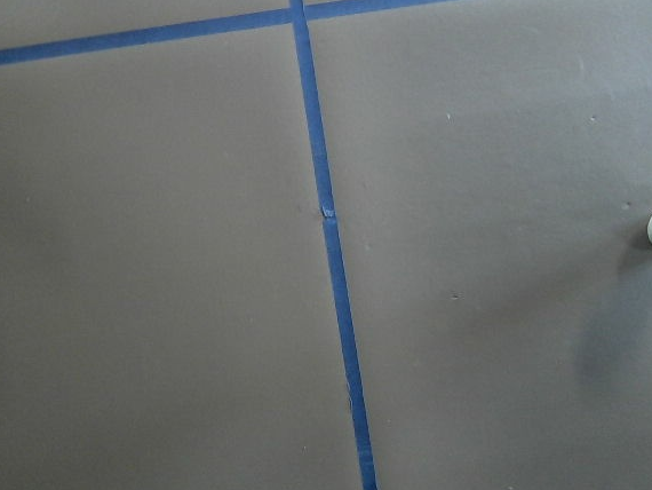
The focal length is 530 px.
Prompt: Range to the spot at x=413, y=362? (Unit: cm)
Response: 36.5 centimeters.

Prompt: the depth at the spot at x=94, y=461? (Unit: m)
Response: It's 0.356 meters away.

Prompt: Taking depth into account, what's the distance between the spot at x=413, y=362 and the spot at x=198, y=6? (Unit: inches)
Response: approx 10.9 inches

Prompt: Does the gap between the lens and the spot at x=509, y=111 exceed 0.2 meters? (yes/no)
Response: yes

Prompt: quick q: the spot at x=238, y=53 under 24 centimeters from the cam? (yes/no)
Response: no

